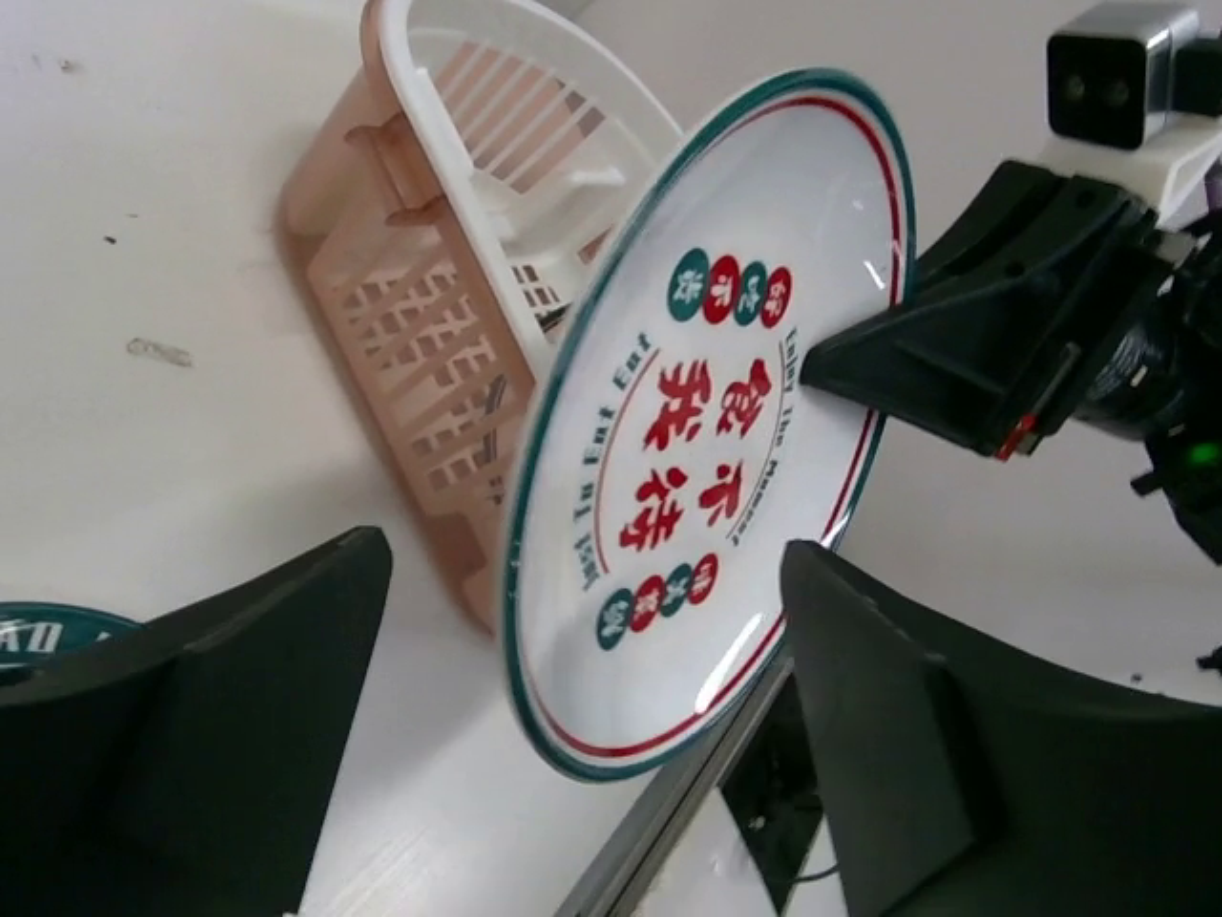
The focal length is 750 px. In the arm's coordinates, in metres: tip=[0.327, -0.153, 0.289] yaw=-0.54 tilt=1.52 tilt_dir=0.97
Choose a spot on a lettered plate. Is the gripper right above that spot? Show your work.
Lettered plate: pixel (676, 457)
Where the gripper would land: (528, 572)
Gap right in the picture ~ 0.049 m
Gap up in the picture ~ 0.054 m
Picture right, in the arm's axes = (cos(yaw), sin(yaw)) = (cos(-0.54), sin(-0.54)) = (0.858, -0.514)
Picture up, in the arm's axes = (-sin(yaw), cos(yaw)) = (0.514, 0.858)
Move = gap right * picture right + gap up * picture up = 0.049 * (0.858, -0.514) + 0.054 * (0.514, 0.858) = (0.070, 0.021) m
Goal = tip + move = (0.327, -0.153) + (0.070, 0.021) = (0.397, -0.132) m
Length of the move = sqrt(0.070**2 + 0.021**2) = 0.073 m
Lined up (within 0.02 m)? 0.073 >= 0.02, so no
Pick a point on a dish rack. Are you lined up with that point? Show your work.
Dish rack: pixel (455, 195)
Where the gripper would land: (528, 572)
Gap right in the picture ~ 0.012 m, after correcting for the viewing angle (in raw pixels, the point is left of the landing spot)
Gap up in the picture ~ 0.227 m
Picture right, in the arm's axes = (cos(yaw), sin(yaw)) = (cos(-0.54), sin(-0.54)) = (0.858, -0.514)
Picture up, in the arm's axes = (-sin(yaw), cos(yaw)) = (0.514, 0.858)
Move = gap right * picture right + gap up * picture up = 0.012 * (0.858, -0.514) + 0.227 * (0.514, 0.858) = (0.127, 0.189) m
Goal = tip + move = (0.327, -0.153) + (0.127, 0.189) = (0.454, 0.036) m
Length of the move = sqrt(0.127**2 + 0.189**2) = 0.228 m
Lined up (within 0.02 m)? 0.228 >= 0.02, so no
